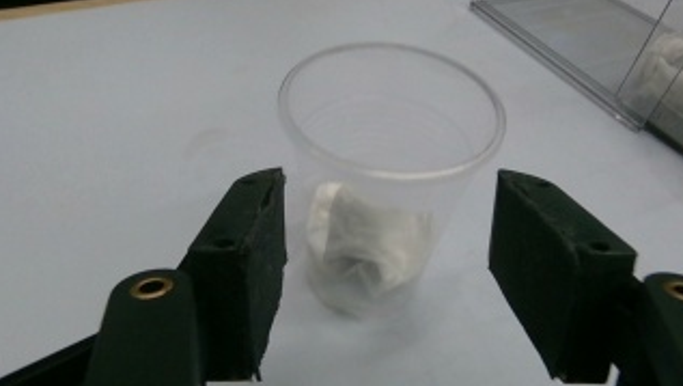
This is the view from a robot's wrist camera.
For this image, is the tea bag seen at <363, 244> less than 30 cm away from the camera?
Yes

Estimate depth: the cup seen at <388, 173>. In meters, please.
0.128 m

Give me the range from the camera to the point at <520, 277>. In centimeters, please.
9.1 cm

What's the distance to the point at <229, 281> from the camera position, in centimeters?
7.4 cm

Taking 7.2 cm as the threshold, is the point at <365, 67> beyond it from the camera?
Yes

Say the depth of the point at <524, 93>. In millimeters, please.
324 mm

